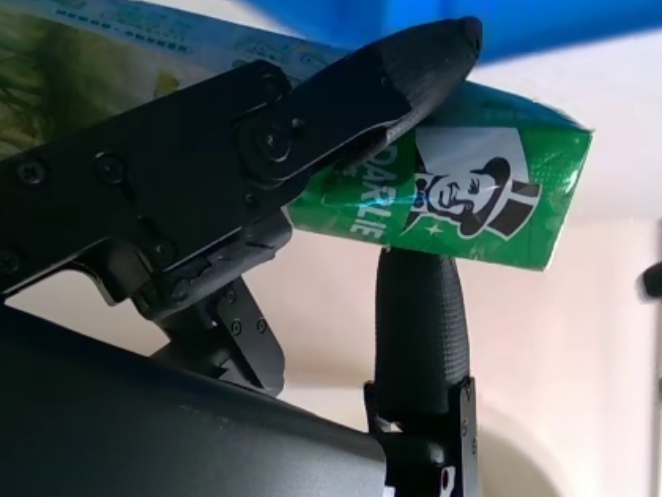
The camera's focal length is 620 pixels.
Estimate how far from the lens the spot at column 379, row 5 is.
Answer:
Estimated at 0.242 metres.
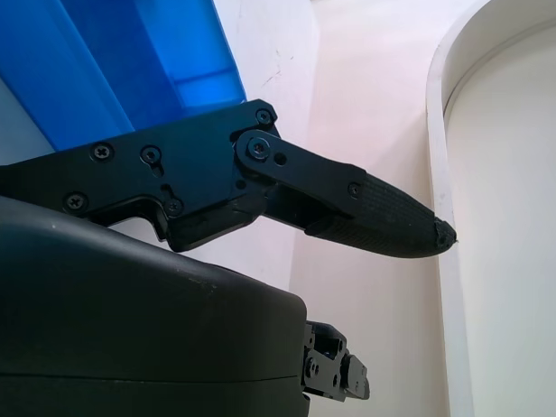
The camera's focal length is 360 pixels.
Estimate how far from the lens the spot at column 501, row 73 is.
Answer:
Estimated at 0.727 metres.
